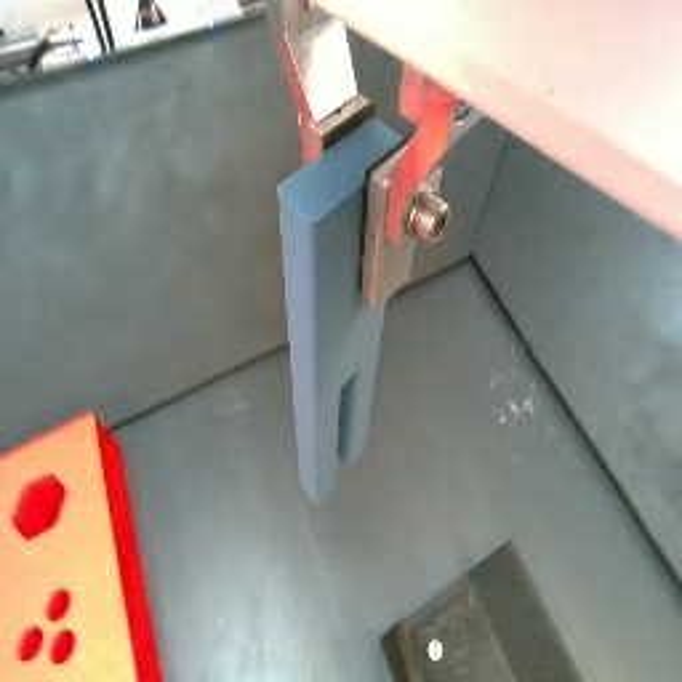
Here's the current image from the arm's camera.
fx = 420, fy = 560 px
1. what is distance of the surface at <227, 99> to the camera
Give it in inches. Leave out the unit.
13.8
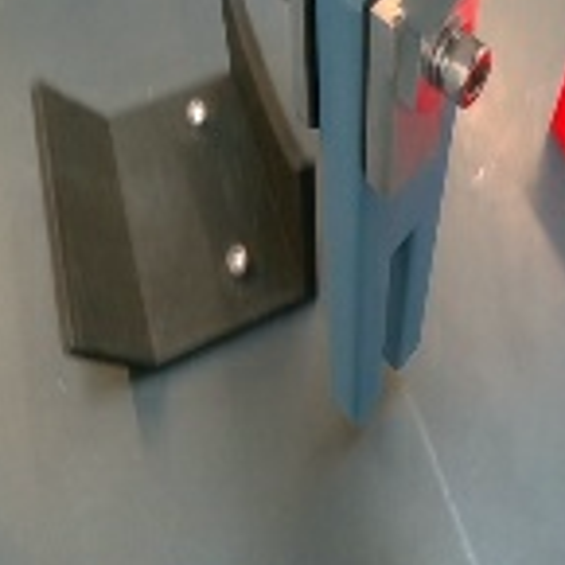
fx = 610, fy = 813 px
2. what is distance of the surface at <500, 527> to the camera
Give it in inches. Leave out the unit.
9.5
